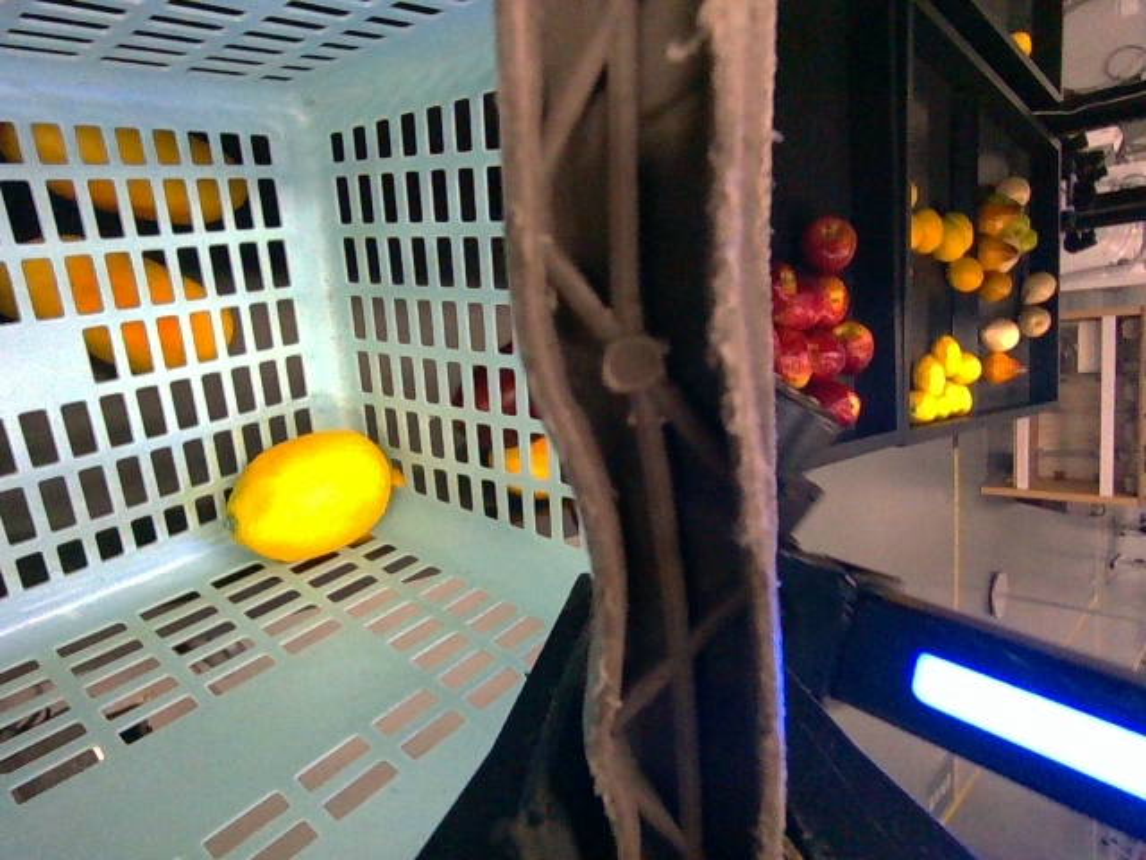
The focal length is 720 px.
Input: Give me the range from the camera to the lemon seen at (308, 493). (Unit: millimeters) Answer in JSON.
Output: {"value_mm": 321}
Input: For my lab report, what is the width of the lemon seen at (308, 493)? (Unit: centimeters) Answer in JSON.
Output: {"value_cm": 8}
